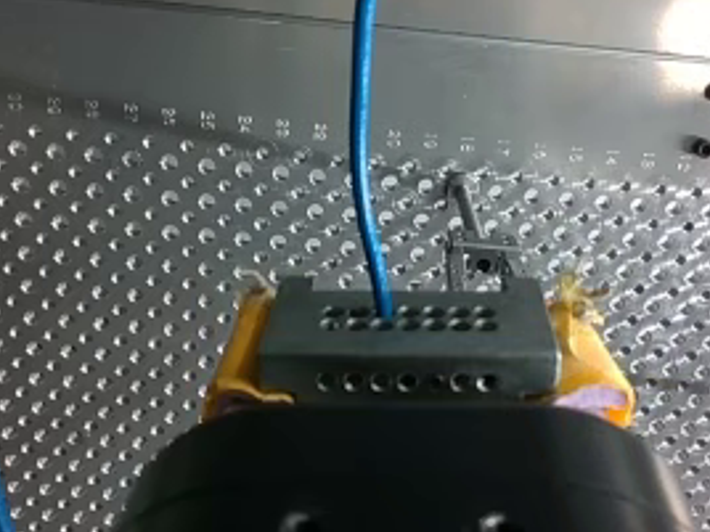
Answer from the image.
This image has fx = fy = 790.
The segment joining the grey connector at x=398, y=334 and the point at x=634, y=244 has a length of 36 cm.
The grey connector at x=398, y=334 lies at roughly 12 cm from the camera.
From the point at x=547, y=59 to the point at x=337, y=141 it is 12 cm.
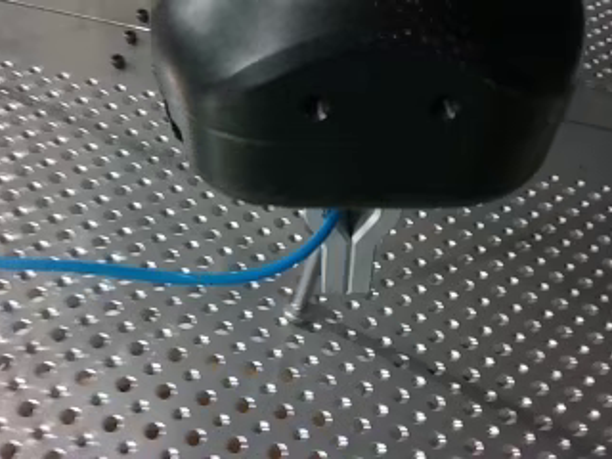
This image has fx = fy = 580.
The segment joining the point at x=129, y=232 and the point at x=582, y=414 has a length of 27 cm.
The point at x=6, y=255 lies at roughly 32 cm from the camera.
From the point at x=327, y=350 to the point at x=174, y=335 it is 8 cm.
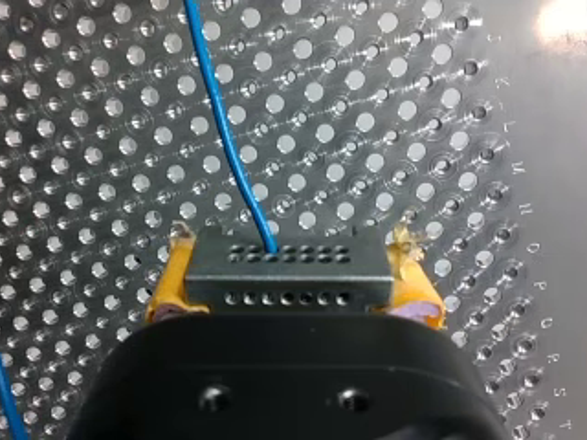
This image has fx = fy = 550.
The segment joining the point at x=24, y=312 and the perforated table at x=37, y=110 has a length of 12 cm.
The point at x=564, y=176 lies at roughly 26 cm from the camera.
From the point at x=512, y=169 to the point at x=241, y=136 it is 13 cm.
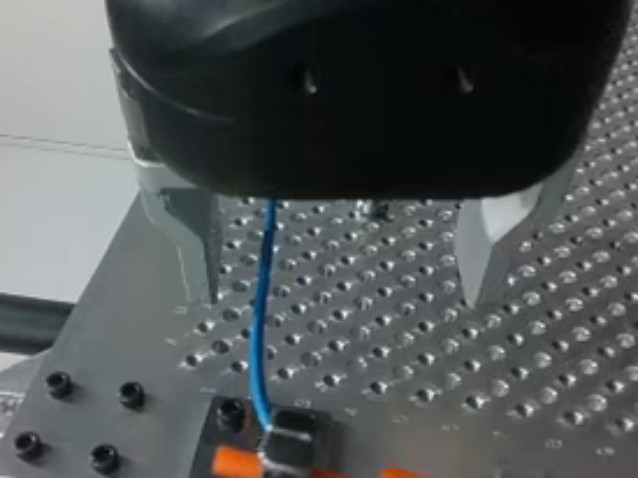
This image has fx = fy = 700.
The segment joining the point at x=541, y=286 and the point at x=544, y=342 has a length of 4 cm.
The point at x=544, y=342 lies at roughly 33 cm from the camera.
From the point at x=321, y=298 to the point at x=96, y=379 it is 11 cm.
